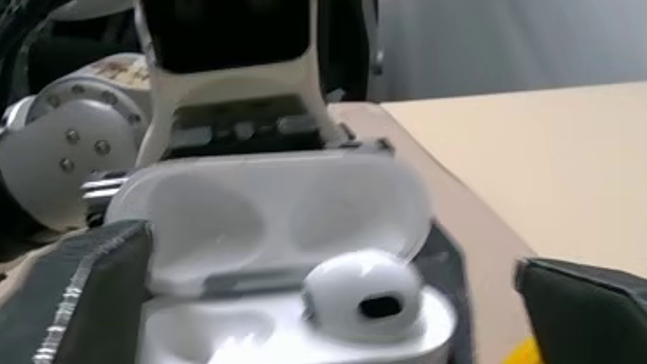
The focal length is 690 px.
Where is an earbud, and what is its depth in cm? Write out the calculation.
Position in the image: (364, 293)
Endpoints: (303, 296), (420, 296)
Apparent span = 420 - 303 = 117 px
Actual span ≈ 1.8 cm
Depth = focal length · actual span / apparent span = 690 · 1.8 / 117 = 10.6 cm
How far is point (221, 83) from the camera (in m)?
0.161
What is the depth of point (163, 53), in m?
0.152
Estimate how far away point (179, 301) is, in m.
0.122
